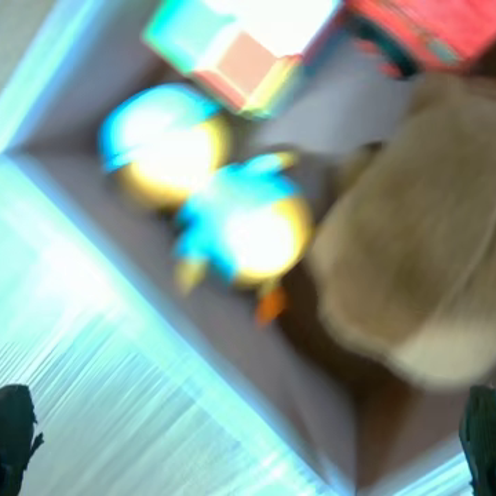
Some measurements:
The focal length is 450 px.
Question: Is less or more of the brown plush at (431, 256) found on the photo's left half than on its right half?
[A] more
[B] less
Answer: [B]

Question: After giving the photo a quarter turn to the left, is the gripper above or below the brown plush at (431, 256)?
[A] above
[B] below
Answer: [B]

